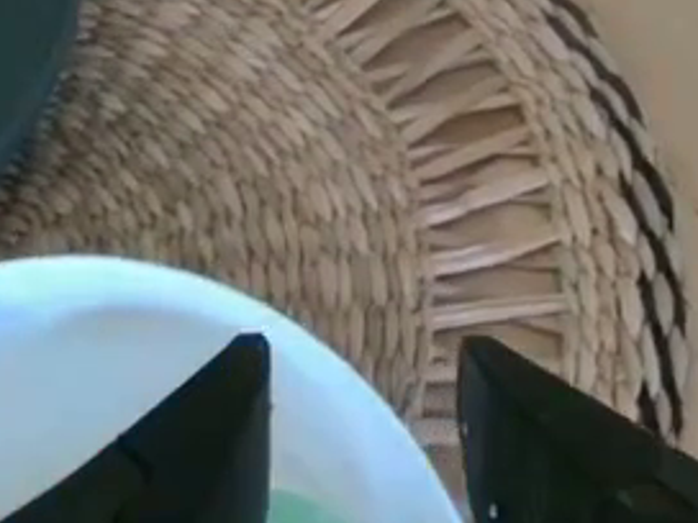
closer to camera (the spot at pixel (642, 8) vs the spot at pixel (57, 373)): spot at pixel (57, 373)
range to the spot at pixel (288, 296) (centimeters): 21.7
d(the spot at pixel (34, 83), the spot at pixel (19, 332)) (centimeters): 6.4
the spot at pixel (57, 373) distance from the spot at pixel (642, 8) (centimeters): 19.2
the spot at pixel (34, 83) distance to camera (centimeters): 20.9
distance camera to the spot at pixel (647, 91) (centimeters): 23.6
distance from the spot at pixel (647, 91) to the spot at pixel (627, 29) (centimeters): 2.1
